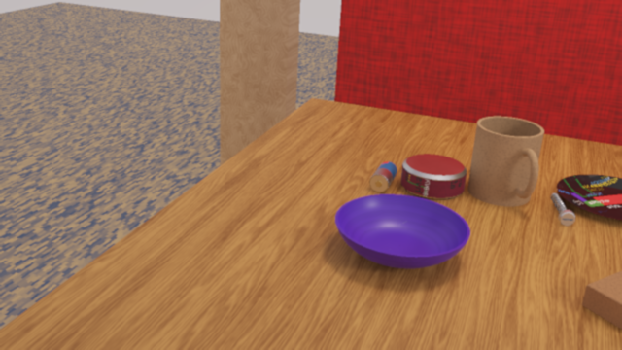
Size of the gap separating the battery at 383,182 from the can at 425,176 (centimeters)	0.7
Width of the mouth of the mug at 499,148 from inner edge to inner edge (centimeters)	7.7
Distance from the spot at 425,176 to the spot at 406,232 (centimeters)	11.3
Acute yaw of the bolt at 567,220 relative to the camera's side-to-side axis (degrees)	85
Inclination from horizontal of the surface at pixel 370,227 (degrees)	29
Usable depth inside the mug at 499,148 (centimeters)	8.8
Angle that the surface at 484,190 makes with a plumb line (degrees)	1
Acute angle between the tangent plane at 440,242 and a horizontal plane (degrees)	31
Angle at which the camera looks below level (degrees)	23
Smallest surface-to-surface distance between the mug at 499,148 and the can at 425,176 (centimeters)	0.6
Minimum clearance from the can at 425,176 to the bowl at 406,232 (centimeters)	7.4
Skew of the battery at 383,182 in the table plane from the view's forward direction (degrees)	19
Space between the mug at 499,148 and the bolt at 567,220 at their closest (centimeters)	2.4
